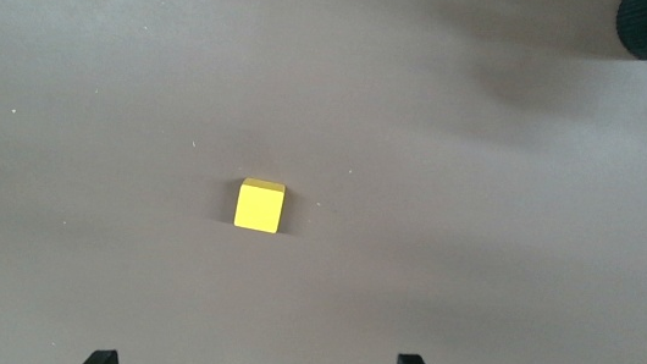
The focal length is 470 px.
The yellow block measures 5.6 centimeters across.
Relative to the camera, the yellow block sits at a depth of 53.9 centimeters.
